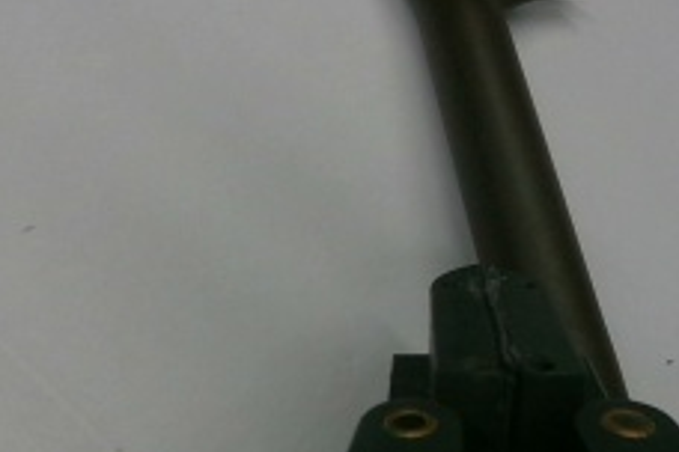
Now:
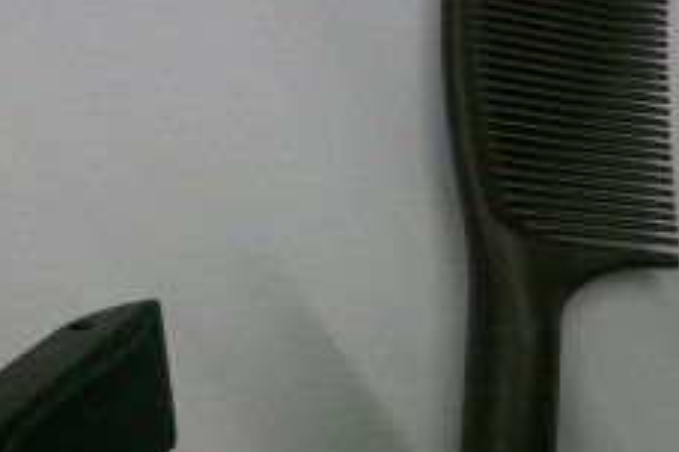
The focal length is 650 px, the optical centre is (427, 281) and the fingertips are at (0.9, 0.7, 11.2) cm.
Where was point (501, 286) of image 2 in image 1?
out of view
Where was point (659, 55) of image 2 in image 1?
out of view
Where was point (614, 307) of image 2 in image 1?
[543, 43]
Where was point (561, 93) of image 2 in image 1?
out of view
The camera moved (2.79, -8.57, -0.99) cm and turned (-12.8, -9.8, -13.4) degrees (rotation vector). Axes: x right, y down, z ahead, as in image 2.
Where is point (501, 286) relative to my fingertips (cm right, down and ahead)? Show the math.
Match in image 1: out of view, so can't triangulate
Depth ≈ 12.5 cm
Right of the camera = (x − centre x) × depth ÷ focal length = (501 − 427) × 12.5 ÷ 650 = 1.4 cm
Down from the camera = (y − centre y) × depth ÷ focal length = (286 − 281) × 12.5 ÷ 650 = 0.1 cm
From the fingertips = (right, down, depth) − fingertips = (1.4, 0.1, 12.5) − (0.9, 0.7, 11.2) = (0.5, -0.6, 1.3) cm
If I closed now, would that point be between the fingertips? maybe
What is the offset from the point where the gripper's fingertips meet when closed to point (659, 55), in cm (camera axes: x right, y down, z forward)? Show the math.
Match in image 1: out of view, so can't triangulate
Depth ≈ 14.7 cm
Right of the camera = (x − centre x) × depth ÷ focal length = (659 − 427) × 14.7 ÷ 650 = 5.2 cm
Down from the camera = (y − centre y) × depth ÷ focal length = (55 − 281) × 14.7 ÷ 650 = -5.1 cm
From the fingertips = (right, down, depth) − fingertips = (5.2, -5.1, 14.7) − (0.9, 0.7, 11.2) = (4.3, -5.8, 3.5) cm
If I closed now, would that point be between the fingertips? no
